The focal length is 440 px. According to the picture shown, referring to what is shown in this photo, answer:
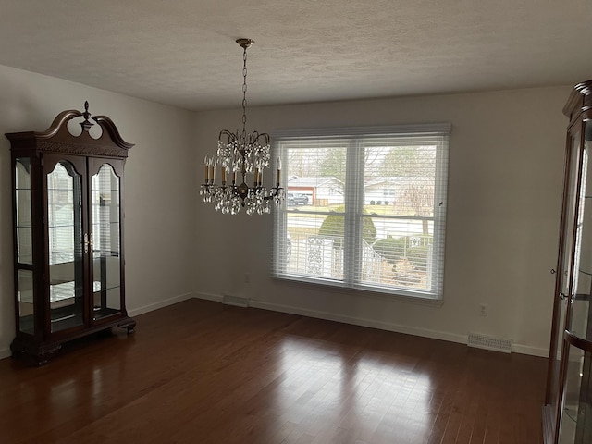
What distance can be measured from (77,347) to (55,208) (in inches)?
52.4

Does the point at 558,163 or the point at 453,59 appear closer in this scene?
the point at 453,59

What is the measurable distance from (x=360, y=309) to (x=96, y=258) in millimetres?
2840

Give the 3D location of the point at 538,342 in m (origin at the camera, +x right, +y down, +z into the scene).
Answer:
(2.32, 1.15, 4.17)

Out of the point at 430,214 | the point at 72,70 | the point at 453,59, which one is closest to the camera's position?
the point at 453,59

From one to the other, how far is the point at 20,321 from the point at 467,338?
423 centimetres

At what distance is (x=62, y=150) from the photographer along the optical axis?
379 centimetres

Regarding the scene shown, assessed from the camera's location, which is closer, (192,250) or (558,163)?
(558,163)

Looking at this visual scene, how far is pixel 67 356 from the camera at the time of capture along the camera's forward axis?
3906 millimetres

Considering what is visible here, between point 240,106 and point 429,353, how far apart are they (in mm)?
3578

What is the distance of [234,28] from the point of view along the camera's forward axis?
2.65 metres

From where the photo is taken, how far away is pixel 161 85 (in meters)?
4.31

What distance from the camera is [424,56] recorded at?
315 centimetres

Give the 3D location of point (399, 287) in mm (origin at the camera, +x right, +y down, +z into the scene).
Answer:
(1117, 706, 4730)

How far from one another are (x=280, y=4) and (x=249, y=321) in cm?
362

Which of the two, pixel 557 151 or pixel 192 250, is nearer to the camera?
pixel 557 151

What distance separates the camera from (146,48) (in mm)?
3096

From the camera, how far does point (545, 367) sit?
3.91 metres

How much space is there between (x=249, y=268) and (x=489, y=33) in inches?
154

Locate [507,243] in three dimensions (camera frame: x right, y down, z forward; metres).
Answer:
(2.05, 0.21, 4.23)

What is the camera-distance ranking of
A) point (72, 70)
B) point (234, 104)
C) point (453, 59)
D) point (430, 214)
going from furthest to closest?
1. point (234, 104)
2. point (430, 214)
3. point (72, 70)
4. point (453, 59)

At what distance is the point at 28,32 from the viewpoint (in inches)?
111

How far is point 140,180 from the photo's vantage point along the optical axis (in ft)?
16.9
